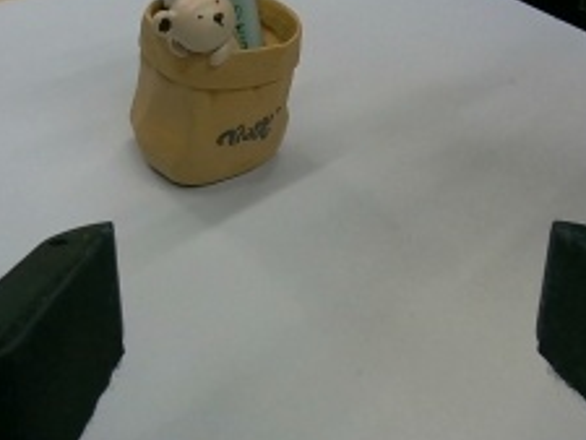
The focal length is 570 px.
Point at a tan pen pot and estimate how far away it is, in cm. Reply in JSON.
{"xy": [207, 115], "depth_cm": 26.3}
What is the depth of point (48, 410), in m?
0.071
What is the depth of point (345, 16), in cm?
47.5
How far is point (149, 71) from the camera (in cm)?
26.6
